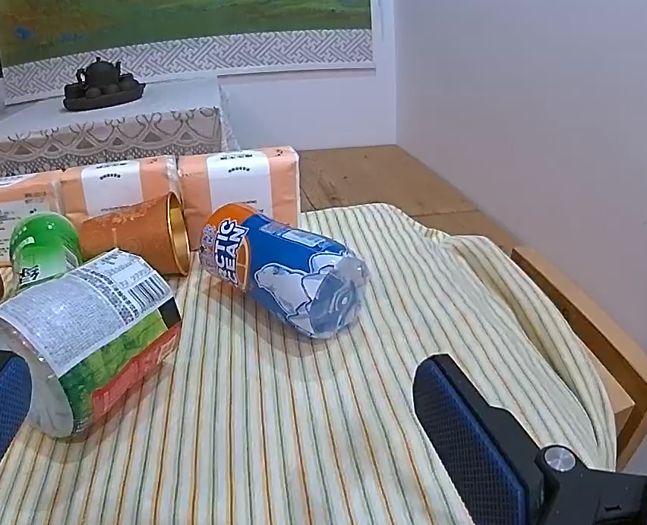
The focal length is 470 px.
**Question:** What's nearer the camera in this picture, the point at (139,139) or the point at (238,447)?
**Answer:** The point at (238,447)

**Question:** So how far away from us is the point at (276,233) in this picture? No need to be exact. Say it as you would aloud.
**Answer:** Thirteen inches

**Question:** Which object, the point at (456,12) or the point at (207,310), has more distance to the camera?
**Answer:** The point at (456,12)

